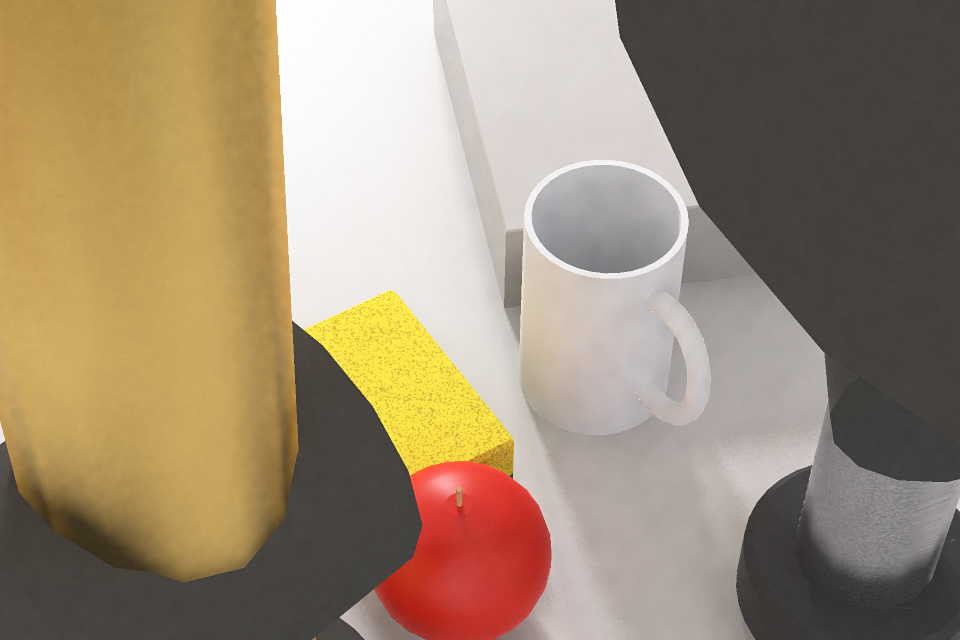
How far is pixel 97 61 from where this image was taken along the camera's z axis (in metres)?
0.388

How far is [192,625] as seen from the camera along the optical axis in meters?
0.554

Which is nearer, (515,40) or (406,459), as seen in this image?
(406,459)

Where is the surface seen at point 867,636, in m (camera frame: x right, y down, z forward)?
(0.152, 0.124, 0.744)

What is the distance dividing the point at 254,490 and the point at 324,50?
20.31 inches

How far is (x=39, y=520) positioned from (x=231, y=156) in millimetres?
163

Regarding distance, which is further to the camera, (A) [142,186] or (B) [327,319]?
(B) [327,319]

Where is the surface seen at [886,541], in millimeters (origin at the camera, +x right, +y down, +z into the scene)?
(153, 84, 715)

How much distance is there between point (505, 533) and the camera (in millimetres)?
739

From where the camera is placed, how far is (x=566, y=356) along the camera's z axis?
2.673 feet

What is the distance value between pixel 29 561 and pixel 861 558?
33.4 centimetres

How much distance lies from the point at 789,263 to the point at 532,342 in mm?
591

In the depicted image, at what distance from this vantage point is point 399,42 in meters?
1.023

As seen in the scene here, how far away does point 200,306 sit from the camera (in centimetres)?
46.2

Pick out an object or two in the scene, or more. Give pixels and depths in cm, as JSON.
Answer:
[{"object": "mug", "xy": [606, 320], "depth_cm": 79.1}]

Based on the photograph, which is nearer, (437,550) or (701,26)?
(701,26)

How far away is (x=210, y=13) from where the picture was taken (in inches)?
15.60

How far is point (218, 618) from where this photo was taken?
0.558m
